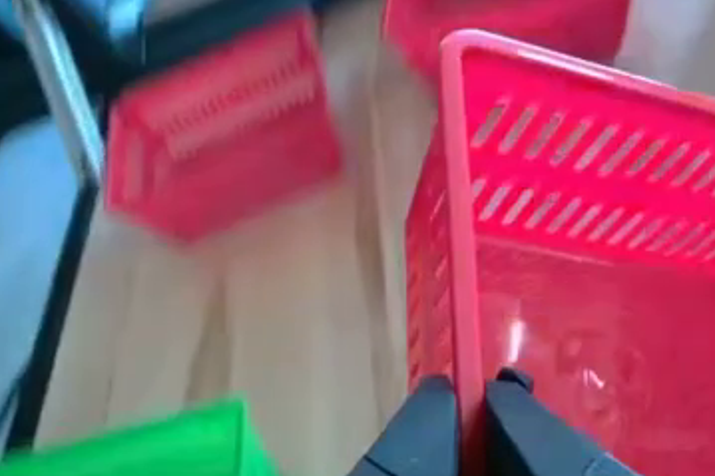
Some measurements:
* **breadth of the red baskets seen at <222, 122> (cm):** 16.1
